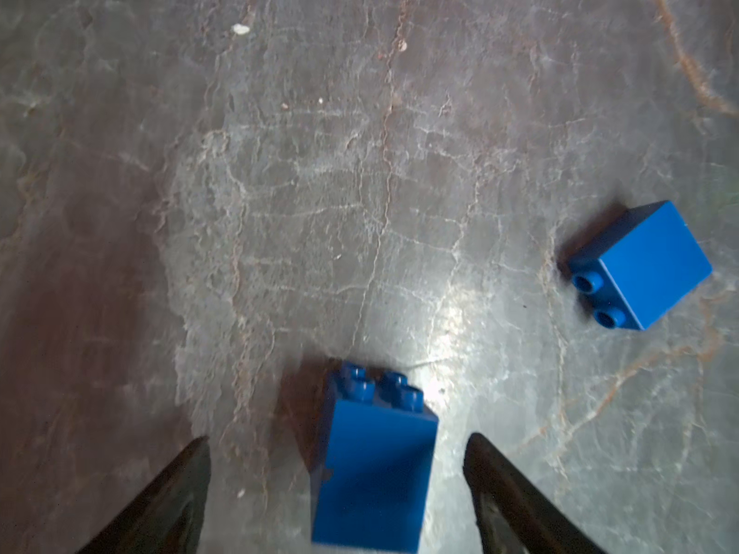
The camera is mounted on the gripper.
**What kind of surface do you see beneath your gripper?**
A grey-brown, cracked and veined hard surface.

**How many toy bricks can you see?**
I can see two toy bricks.

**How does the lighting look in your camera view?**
Uneven, with a bright glare near the middle and darker areas at the left.

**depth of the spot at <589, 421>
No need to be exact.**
141 mm

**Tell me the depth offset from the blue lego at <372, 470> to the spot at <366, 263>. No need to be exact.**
33 mm

